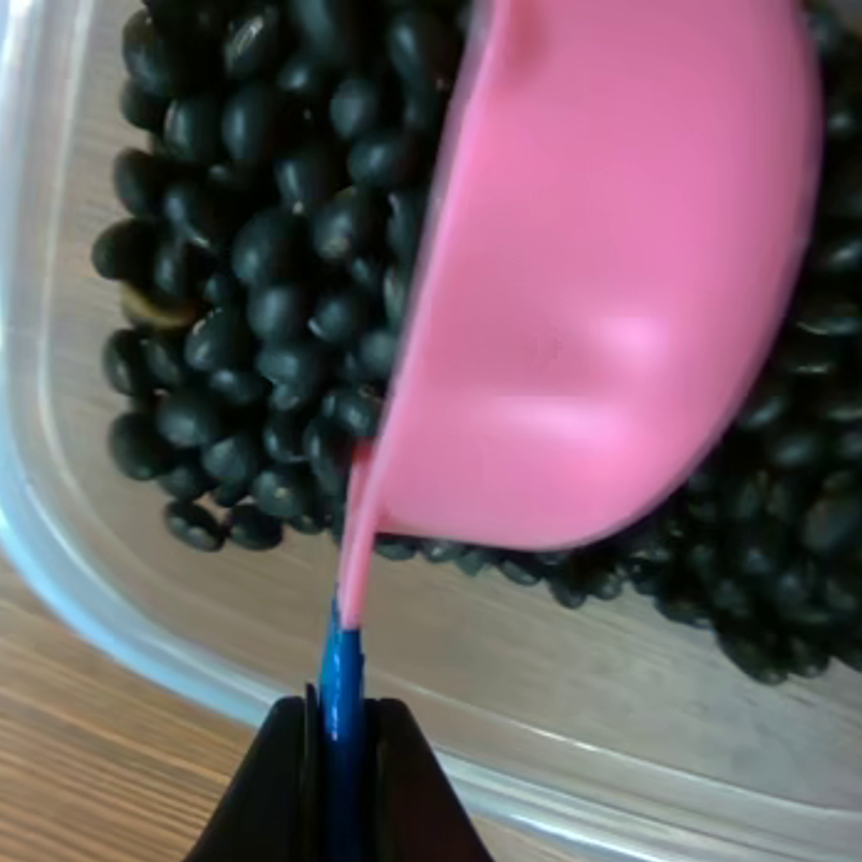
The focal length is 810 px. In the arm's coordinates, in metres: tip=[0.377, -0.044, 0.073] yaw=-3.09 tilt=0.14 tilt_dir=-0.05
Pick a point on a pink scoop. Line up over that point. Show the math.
Pink scoop: at (630, 177)
Going straight down, the gripper lands at: (399, 449)
Gap right in the image ~ 0.029 m
Gap up in the image ~ 0.062 m
Image right, in the arm's axes = (cos(yaw), sin(yaw)) = (cos(-3.09), sin(-3.09)) = (-0.999, -0.052)
Image up, in the arm's axes = (-sin(yaw), cos(yaw)) = (0.052, -0.999)
Move = gap right * image right + gap up * image up = 0.029 * (-0.999, -0.052) + 0.062 * (0.052, -0.999) = (-0.026, -0.063) m
New position = tip + move = (0.377, -0.044) + (-0.026, -0.063) = (0.351, -0.107) m
Length of the move = sqrt((-0.026)**2 + (-0.063)**2) = 0.068 m
Lined up before the move (within 0.02 m)? 0.068 >= 0.02, so no
